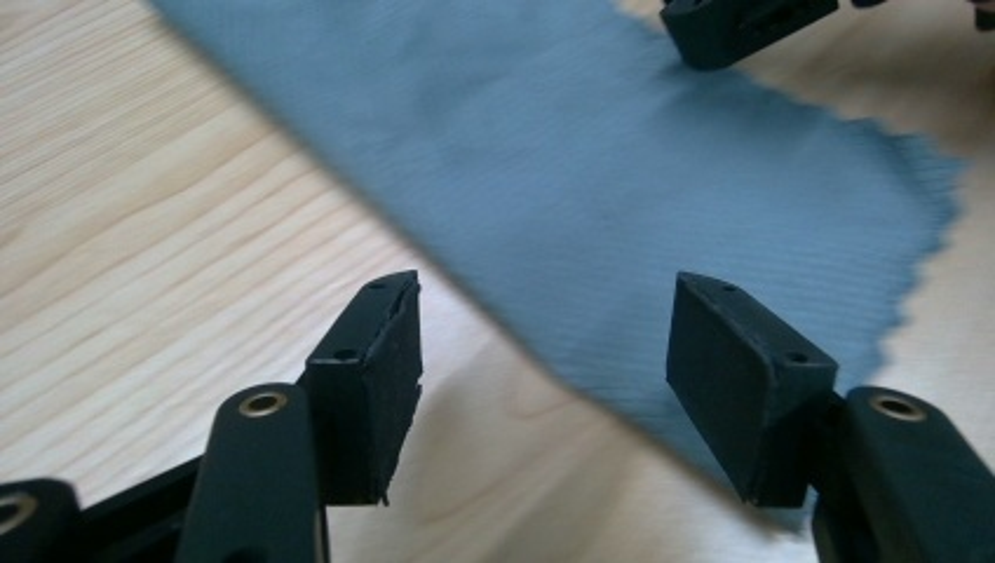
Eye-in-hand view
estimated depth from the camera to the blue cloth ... 148 mm
